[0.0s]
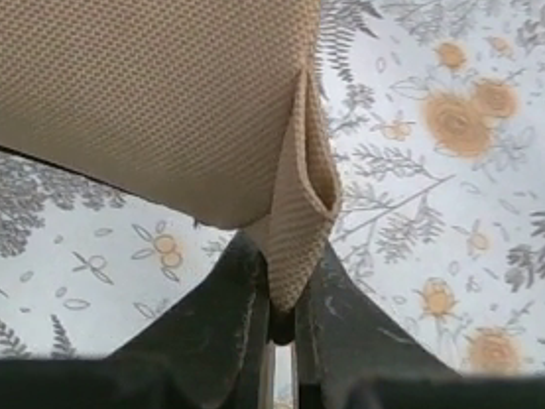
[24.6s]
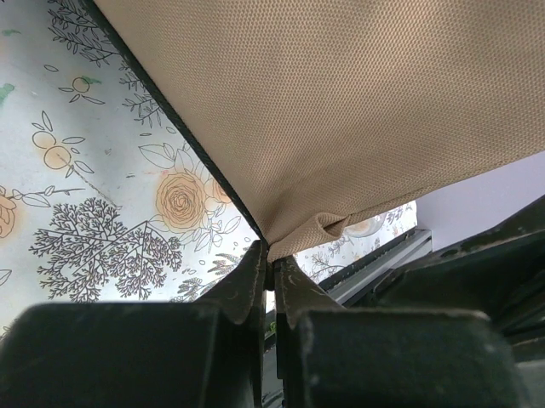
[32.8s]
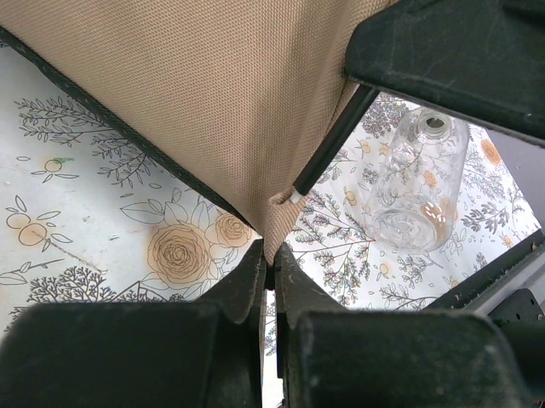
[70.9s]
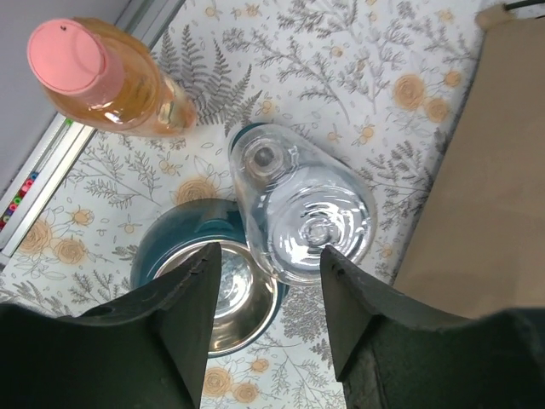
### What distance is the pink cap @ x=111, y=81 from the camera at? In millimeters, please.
Around 152 millimeters.

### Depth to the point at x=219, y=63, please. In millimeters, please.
Approximately 338 millimeters.

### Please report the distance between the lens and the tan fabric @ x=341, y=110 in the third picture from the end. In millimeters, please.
The depth is 111 millimeters.

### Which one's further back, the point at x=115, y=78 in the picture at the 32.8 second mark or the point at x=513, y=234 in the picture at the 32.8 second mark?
I think the point at x=513, y=234 in the picture at the 32.8 second mark.

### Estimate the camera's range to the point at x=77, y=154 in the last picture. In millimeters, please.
331 millimeters or so.

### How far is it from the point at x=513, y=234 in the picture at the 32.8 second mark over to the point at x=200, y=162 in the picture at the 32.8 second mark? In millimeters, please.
Straight line: 434 millimeters.

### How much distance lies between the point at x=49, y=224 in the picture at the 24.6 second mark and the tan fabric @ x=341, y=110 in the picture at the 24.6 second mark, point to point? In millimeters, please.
Close to 151 millimeters.

